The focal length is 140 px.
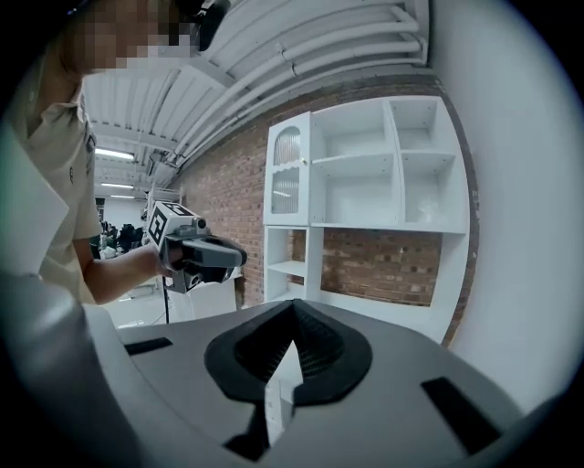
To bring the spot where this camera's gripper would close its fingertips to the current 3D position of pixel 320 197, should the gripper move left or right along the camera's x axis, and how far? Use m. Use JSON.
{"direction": "right", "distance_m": 0.171}

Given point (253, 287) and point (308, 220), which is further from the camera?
point (253, 287)

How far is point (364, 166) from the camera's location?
2.115 ft

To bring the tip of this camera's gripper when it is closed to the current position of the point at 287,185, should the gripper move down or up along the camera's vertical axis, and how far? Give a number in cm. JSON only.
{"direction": "up", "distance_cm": 32.2}

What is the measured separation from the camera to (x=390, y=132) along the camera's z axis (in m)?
0.496

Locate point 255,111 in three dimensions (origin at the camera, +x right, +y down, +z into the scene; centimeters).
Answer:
(-45.1, -143.7, 128.9)

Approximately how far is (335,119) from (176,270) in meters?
1.000

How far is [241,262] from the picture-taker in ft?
0.668

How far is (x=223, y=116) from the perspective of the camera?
127.1 centimetres

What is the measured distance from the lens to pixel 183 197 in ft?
8.190

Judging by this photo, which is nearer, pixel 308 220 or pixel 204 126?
pixel 308 220

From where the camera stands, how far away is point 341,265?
3.013ft

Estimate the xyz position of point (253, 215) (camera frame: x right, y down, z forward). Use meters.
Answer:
(-0.406, -0.176, 1.362)

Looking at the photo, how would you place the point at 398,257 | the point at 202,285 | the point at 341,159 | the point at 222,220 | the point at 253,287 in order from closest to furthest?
the point at 341,159 → the point at 398,257 → the point at 202,285 → the point at 253,287 → the point at 222,220

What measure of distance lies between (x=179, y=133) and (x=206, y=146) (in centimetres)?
54.9

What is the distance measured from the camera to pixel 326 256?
976 mm

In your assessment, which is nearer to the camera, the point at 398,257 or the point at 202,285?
the point at 398,257

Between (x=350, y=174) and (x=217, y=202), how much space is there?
1693mm

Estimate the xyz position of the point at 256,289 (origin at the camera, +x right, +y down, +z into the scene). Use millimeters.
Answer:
(-381, 596, 1363)

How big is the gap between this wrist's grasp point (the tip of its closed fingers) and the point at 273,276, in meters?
0.829

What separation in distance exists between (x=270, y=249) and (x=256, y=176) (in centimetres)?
85.8

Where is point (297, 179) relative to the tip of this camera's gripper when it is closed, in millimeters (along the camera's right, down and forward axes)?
(33, -339, 611)

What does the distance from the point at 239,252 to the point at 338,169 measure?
730 mm

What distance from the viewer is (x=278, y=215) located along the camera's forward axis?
0.774 meters

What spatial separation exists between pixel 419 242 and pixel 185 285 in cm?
106.6

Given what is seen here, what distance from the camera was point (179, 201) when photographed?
8.691ft

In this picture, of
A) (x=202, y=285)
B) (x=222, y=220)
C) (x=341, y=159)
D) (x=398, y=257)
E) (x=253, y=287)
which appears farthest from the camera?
(x=222, y=220)
